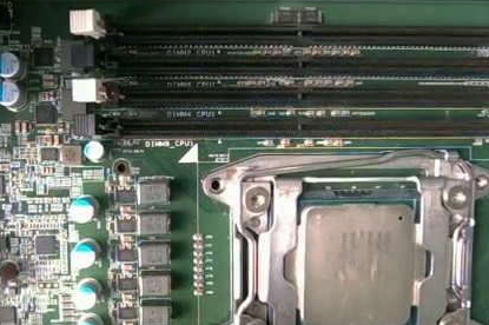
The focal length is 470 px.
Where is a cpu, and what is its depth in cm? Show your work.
Location: (359, 264)
Opposite edges: (299, 267), (414, 267)
Size in the image = 414 - 299 = 115 px
Real size ≈ 4.0 cm
Depth = focal length × real size / size in the image = 470 × 4.0 / 115 = 16.3 cm
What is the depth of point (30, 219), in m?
0.161
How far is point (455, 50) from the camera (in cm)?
15.9
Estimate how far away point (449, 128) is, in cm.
16.2
